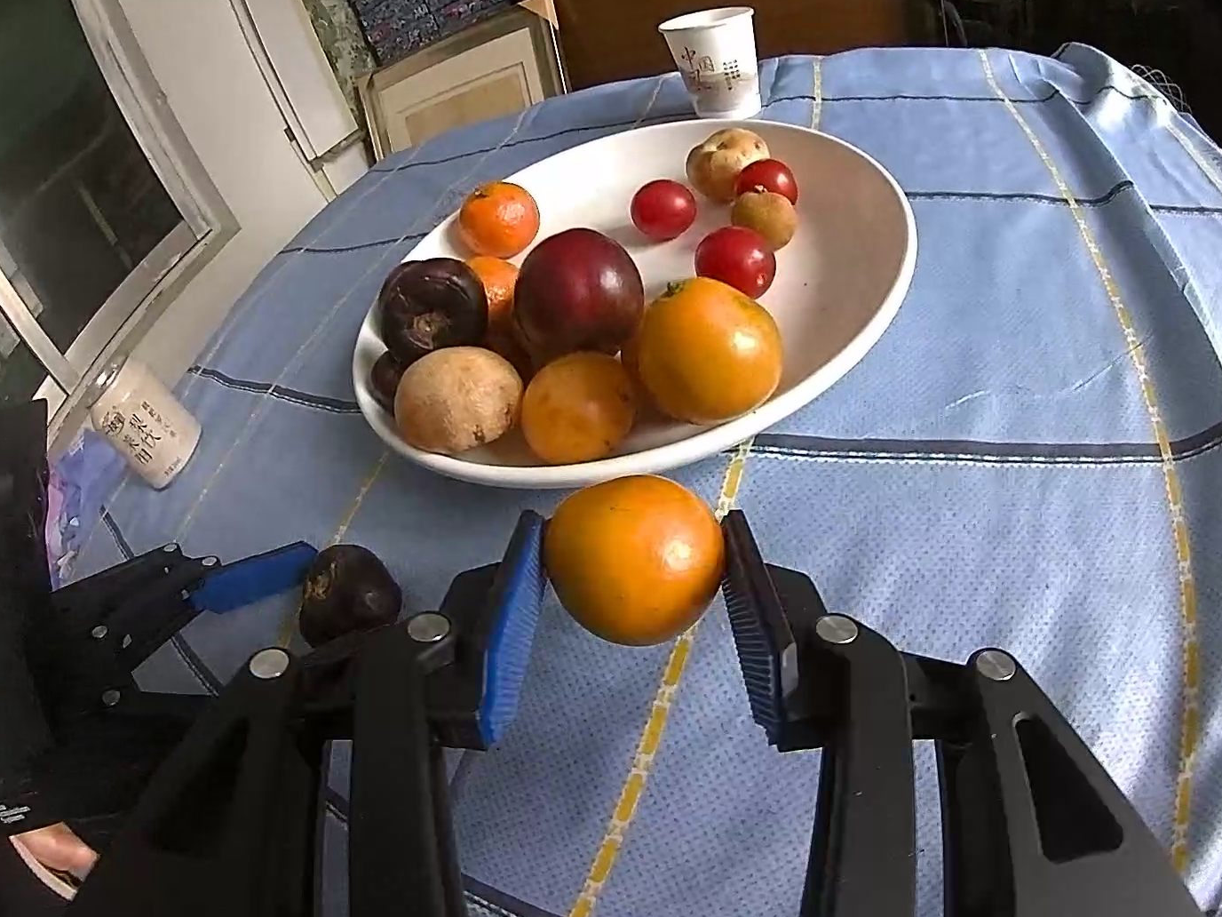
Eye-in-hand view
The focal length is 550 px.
From the white bowl at x=836, y=292, which vertical direction in the image leads to the orange fruit at x=633, y=553? Say up or down. Down.
The white bowl at x=836, y=292: which way does the orange fruit at x=633, y=553 have to move to get there, right or left? Right.
Hey, quick question: would the orange fruit at x=633, y=553 be too wide for the gripper if the fingers open to 20 millimetres? Reply YES or NO. YES.
If the orange fruit at x=633, y=553 were pushed to the round red fruit at x=772, y=176, would it move closer to the viewer or farther from the viewer? Farther.
As the frame is displayed, does the round red fruit at x=772, y=176 sit down or up from the orange fruit at x=633, y=553? Up.
With respect to the camera, is the orange fruit at x=633, y=553 moved farther or closer when it's brought to the white bowl at x=836, y=292? Farther.
